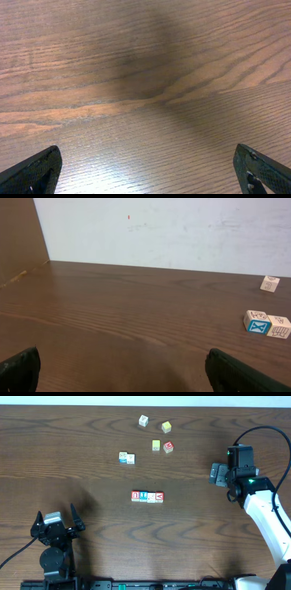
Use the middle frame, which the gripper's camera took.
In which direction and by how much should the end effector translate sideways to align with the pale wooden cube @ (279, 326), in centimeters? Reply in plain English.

Approximately 27.4 cm to the right.

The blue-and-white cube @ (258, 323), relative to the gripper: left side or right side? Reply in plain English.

Right, as far as I can tell.

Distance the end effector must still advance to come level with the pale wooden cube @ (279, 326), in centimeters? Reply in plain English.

The pale wooden cube @ (279, 326): 17.7 cm.

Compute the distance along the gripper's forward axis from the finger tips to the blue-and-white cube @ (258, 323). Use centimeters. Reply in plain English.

19.3 cm more.

